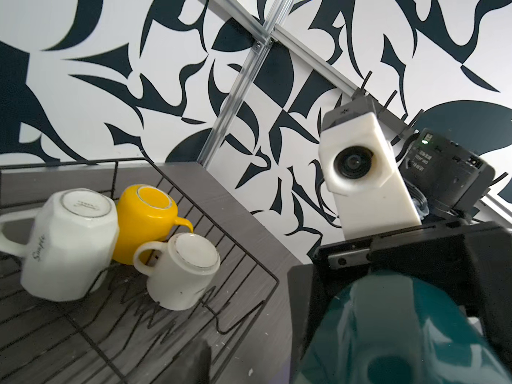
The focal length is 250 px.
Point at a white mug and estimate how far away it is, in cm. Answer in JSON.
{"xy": [65, 255], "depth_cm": 27.0}
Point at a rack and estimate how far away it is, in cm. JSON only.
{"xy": [36, 369], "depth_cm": 26.4}
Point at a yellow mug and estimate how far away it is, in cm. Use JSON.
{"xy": [147, 210], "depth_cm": 35.3}
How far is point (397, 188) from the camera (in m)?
0.140
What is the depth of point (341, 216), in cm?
16.1
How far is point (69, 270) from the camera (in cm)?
28.1
